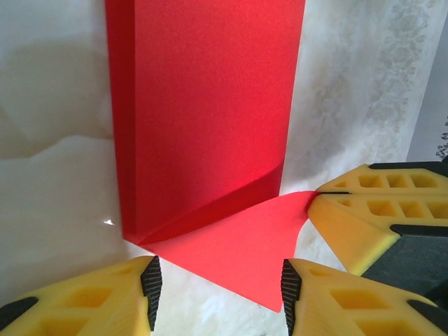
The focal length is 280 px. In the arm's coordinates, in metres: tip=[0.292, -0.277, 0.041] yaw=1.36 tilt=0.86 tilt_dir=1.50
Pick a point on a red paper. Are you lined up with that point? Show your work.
Red paper: at (239, 252)
Spot straight below the gripper: (174, 242)
Offset right in the picture: about 0.038 m
Offset up in the picture: about -0.024 m
Picture right, in the arm's axes = (cos(yaw), sin(yaw)) = (cos(1.36), sin(1.36)) = (0.209, 0.978)
Picture up, in the arm's axes = (-sin(yaw), cos(yaw)) = (-0.978, 0.209)
Move = offset right * picture right + offset up * picture up = 0.038 * (0.209, 0.978) + (-0.024) * (-0.978, 0.209) = (0.031, 0.032) m
Goal = tip + move = (0.292, -0.277) + (0.031, 0.032) = (0.323, -0.245) m
Distance to move = sqrt(0.031^2 + 0.032^2) = 0.045 m
Lined up (within 0.02 m)? 0.045 >= 0.02, so no
